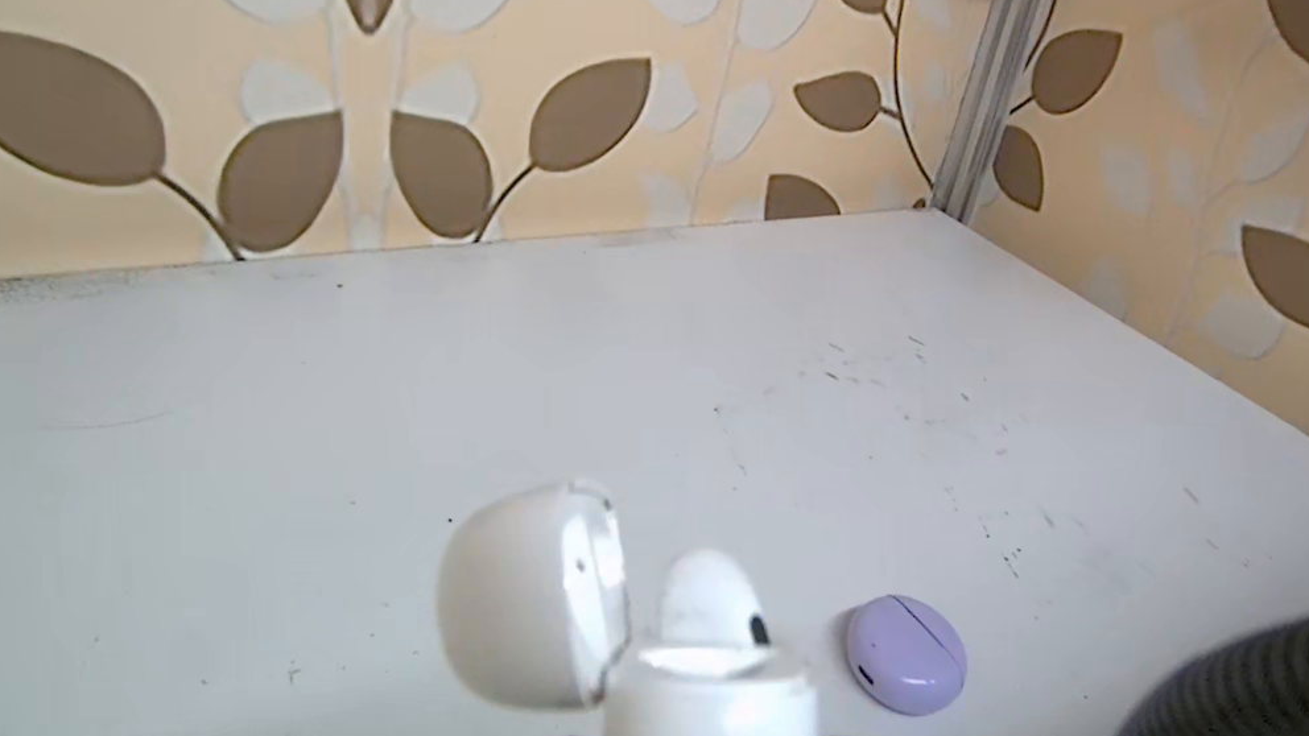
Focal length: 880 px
Sliding the shut lilac case at [905, 652] straight sideways out of the frame, which way is the longer trip, right or left?
=> left
Rotate the picture 90 degrees clockwise: which edge, bottom or top, is the shut lilac case at [905, 652] now closer to?
=> bottom
